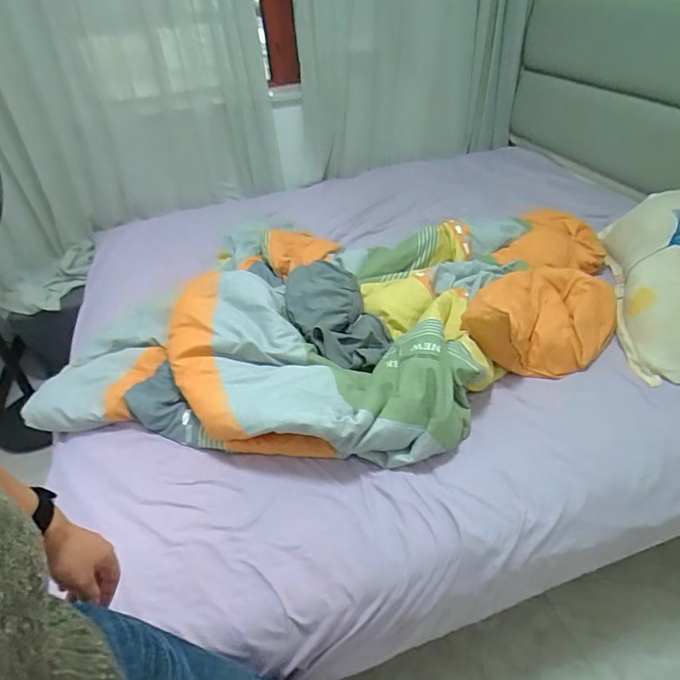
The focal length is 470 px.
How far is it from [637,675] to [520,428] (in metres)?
0.666

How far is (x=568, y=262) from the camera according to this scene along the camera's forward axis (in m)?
1.432

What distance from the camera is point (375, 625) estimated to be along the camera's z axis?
81.2 centimetres

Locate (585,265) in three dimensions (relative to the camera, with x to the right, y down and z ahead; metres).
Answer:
(0.737, -0.223, 1.402)

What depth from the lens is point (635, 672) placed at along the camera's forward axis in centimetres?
108.9

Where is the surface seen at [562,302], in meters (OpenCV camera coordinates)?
(0.560, -0.095, 1.173)

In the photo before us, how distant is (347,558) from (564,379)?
0.658 meters

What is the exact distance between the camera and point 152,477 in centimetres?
95.1

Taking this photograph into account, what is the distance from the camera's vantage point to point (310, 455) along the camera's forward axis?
0.954 metres

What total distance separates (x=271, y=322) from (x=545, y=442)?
2.139 ft

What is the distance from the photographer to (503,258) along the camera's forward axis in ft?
4.691

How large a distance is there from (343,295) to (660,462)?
0.781 meters

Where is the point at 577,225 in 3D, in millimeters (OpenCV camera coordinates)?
(773, -372, 1517)

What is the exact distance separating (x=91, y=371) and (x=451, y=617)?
97.6 centimetres

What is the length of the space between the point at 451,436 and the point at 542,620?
0.612 metres

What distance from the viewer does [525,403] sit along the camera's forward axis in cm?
105.5

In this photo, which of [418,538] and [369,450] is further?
[369,450]

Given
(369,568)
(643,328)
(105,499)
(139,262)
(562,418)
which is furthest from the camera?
(139,262)

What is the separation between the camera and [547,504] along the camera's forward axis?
880 mm

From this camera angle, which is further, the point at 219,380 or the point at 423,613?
the point at 219,380

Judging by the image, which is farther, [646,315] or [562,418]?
[646,315]

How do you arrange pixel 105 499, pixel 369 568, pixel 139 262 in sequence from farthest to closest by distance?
pixel 139 262
pixel 105 499
pixel 369 568

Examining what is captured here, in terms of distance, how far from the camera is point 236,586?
0.783m
